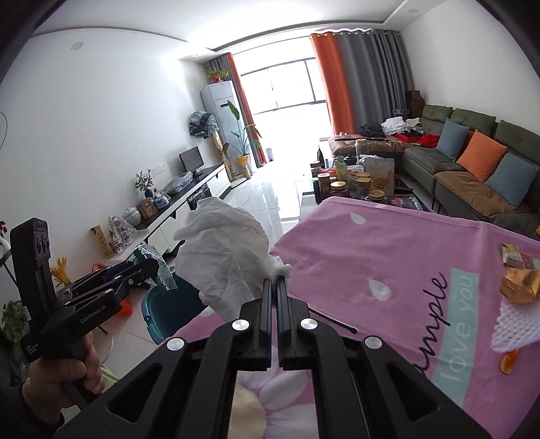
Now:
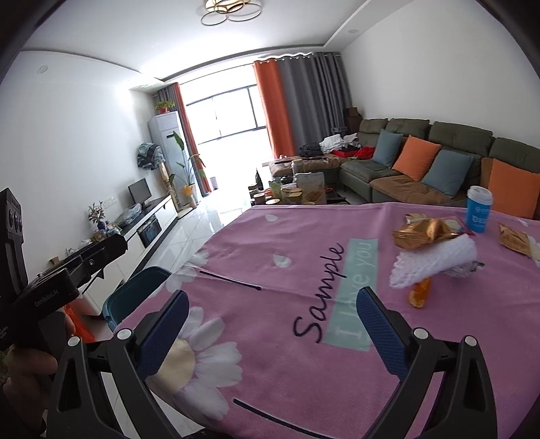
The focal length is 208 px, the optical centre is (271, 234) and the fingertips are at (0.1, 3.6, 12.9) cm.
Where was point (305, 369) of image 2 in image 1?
out of view
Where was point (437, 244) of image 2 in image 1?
[537, 304]
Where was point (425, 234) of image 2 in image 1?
[530, 289]
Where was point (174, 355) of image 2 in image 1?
[238, 411]
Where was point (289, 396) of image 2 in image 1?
out of view
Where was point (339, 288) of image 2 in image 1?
[443, 340]
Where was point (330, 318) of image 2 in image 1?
[431, 381]
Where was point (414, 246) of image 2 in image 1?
[519, 302]
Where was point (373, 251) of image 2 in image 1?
[474, 289]
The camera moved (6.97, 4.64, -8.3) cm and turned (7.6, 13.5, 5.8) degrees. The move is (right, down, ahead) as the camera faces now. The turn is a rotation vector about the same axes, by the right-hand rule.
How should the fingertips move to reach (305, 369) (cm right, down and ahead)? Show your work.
In image 1: out of view, so can't triangulate
Depth by eye ≈ 16.3 cm
Right of the camera ≈ 3.2 cm
Down from the camera ≈ 12.6 cm
From the fingertips = (right, down, depth) - fingertips = (3.2, 12.6, 16.3) - (0.1, 3.6, 12.9) = (3.1, 9.0, 3.4) cm
Would closing now pinch that exact spot? no
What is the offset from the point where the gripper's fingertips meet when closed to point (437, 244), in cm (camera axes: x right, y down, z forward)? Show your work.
In image 1: (537, 304)
Lens distortion: too large to triangulate
Depth by eye ≈ 19.3 cm
Right of the camera ≈ 20.2 cm
Down from the camera ≈ 1.3 cm
From the fingertips = (right, down, depth) - fingertips = (20.2, 1.3, 19.3) - (0.1, 3.6, 12.9) = (20.1, -2.3, 6.4) cm
Would closing now pinch that exact spot? no
